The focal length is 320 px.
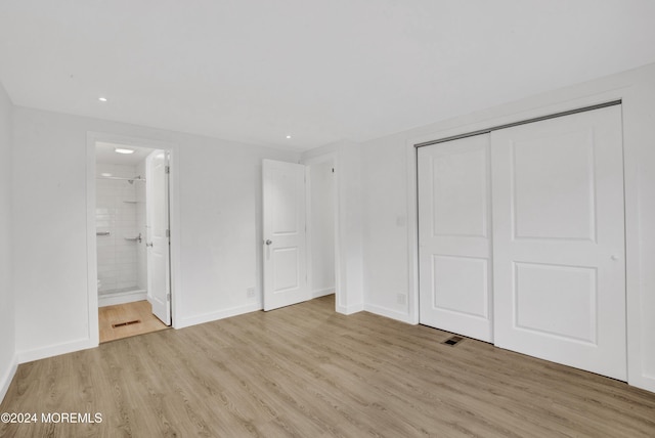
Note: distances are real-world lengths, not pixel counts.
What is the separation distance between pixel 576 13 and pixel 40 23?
9.41 ft

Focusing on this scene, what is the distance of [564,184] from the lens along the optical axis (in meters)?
2.65

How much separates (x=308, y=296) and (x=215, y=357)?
214cm

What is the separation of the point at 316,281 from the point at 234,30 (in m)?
4.02

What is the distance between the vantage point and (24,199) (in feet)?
9.44

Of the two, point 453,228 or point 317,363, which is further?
point 453,228

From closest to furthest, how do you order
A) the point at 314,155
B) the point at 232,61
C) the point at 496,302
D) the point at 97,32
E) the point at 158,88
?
the point at 97,32, the point at 232,61, the point at 158,88, the point at 496,302, the point at 314,155

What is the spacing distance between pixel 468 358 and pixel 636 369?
1.13 m

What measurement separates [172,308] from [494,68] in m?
4.04

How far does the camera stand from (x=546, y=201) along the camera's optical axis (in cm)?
274

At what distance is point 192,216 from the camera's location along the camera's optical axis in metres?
3.87

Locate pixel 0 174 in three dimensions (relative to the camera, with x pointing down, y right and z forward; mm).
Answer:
(-343, -2519, 2430)

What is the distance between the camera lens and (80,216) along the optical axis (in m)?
3.13

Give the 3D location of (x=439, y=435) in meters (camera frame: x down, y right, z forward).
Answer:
(1.26, 0.65, 1.84)

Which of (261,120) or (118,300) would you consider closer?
(261,120)

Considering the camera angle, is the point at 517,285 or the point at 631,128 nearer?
the point at 631,128

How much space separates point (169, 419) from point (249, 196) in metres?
2.85

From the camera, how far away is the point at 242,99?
9.19ft

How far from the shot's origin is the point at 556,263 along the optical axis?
8.87 feet

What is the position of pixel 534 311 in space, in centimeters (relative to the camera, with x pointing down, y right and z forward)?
(83, 186, 283)

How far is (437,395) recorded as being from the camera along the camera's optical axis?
7.43 feet

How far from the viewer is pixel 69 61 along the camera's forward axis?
2.10 metres

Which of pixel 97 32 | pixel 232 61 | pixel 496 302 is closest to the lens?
pixel 97 32
